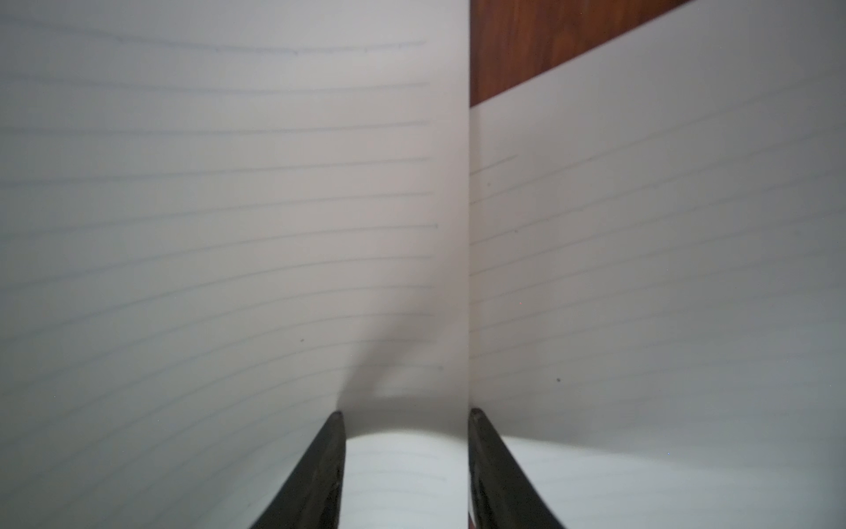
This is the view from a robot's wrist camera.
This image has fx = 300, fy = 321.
<question>Looking from the camera, should the label 'the notebook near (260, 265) is on the right of the page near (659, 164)' be rejected?
Options: yes | no</question>
<answer>yes</answer>
<question>If you cut the picture in two and binned the half with the notebook, which half, left or right, did you bin?
Options: right | left</question>
<answer>left</answer>
<question>If the image were flipped top to bottom before planning, on which side, left or right, would the page appear?
Options: right | left</question>
<answer>right</answer>
